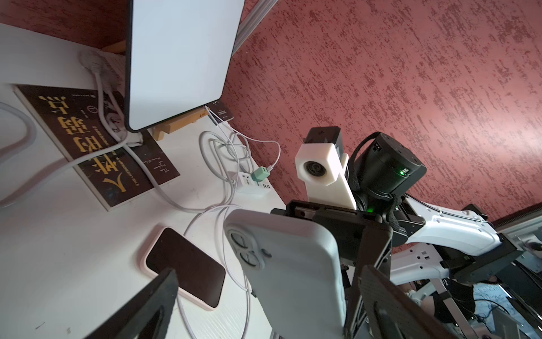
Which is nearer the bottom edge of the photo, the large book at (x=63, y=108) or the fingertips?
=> The fingertips.
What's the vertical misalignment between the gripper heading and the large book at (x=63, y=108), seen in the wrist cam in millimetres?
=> Up 31 millimetres.
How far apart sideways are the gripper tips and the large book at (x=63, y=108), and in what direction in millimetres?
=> Left 326 millimetres.
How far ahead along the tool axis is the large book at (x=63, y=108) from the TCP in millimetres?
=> Approx. 246 millimetres.
